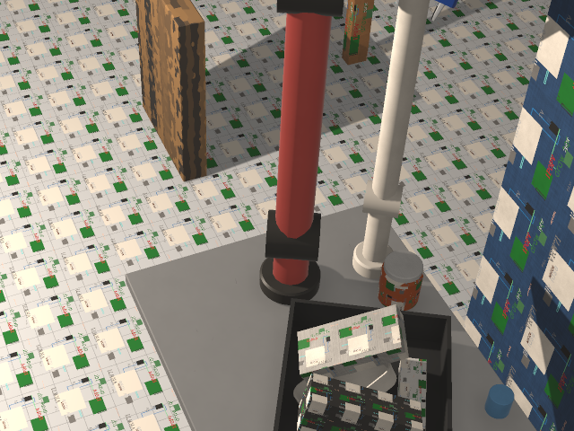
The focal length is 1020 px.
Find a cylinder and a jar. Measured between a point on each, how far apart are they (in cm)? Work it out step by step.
Cylinder: pixel (499, 401), depth ≈ 180.2 cm
Jar: pixel (401, 280), depth ≈ 193.1 cm
Offset across the image ≈ 26.0 cm
Depth offset = 193.1 − 180.2 = 12.9 cm
Total distance = √(offset across the image² + depth offset²) = √(26.0² + 12.9²) = 29.0 cm
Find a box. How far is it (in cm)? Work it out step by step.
Location: (352, 344)
Edges: (299, 358), (405, 330)
Size in pixels = √((405 − 299)² + (358 − 330)²) = 110 px
True size ≈ 19.5 cm
Distance = focal length × true size / size in pixels = 1020 × 19.5 / 110 = 180.8 cm
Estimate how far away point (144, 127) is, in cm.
345.1
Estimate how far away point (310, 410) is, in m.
1.642
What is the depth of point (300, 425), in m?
1.657
